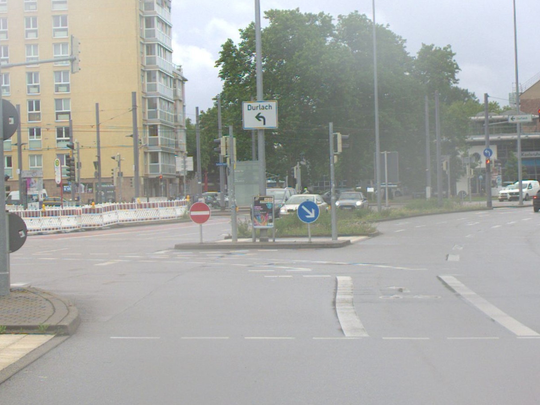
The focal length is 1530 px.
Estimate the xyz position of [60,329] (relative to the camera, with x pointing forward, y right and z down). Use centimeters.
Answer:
(1604, -220, 133)

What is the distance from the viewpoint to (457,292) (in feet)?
76.6

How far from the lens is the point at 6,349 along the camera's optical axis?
1463cm

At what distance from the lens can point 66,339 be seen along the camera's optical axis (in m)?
15.8

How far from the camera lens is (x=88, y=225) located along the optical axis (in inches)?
2722

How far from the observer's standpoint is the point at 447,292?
22948 millimetres

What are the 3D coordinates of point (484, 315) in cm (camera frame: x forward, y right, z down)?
(1897, 264, 139)

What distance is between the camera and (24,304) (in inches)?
745

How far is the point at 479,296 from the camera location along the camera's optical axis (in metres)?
22.1

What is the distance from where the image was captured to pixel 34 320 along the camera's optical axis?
16.8 meters

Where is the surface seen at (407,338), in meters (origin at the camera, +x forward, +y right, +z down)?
(16.07, 1.45, 1.42)

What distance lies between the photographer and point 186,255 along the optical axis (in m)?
36.0
